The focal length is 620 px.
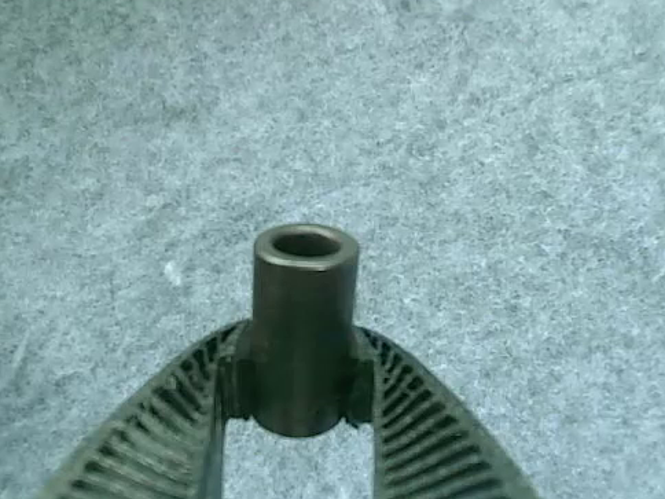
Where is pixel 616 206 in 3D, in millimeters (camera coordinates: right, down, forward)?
(91, -14, 198)

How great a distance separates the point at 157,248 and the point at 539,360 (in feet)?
0.416

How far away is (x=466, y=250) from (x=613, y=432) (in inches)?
2.60

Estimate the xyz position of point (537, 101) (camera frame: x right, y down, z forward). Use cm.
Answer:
(7.1, -5.1, 21.2)

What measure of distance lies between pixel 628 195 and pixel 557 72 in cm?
5.0

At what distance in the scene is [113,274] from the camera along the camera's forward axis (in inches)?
8.14

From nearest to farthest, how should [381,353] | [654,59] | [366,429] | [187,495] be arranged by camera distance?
[187,495]
[381,353]
[366,429]
[654,59]

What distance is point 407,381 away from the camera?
0.107m

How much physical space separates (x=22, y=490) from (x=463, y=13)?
0.706 ft

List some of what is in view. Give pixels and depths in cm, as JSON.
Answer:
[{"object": "sleeve", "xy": [305, 318], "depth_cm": 10.7}]

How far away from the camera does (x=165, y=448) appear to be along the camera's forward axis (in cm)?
9.1

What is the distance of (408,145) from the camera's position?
0.211 m

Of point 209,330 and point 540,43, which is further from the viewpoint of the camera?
point 540,43

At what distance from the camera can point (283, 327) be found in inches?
4.27

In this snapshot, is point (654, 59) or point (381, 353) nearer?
point (381, 353)

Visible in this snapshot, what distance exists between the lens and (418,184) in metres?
0.206

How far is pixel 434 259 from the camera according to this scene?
198mm

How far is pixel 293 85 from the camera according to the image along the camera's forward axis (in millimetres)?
222
